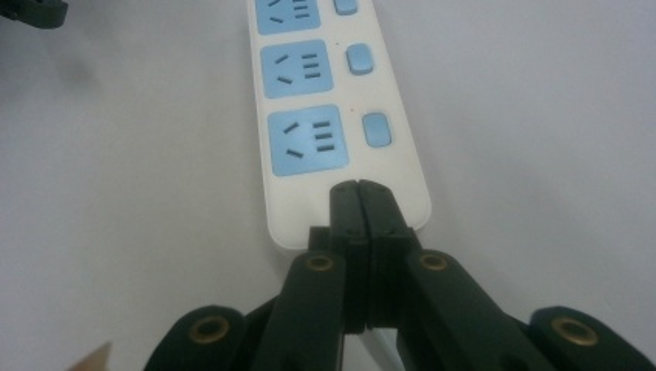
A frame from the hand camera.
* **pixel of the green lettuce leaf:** no green lettuce leaf in view
* **distance between the power strip at [310, 116] and the surface at [192, 232]:** 8.3cm
